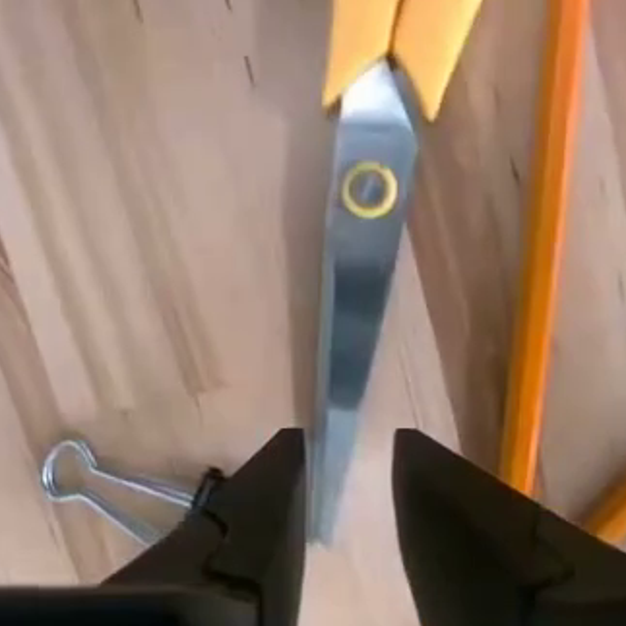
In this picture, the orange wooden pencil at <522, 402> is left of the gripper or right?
right

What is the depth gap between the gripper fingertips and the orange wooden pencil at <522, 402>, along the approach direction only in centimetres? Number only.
2.2

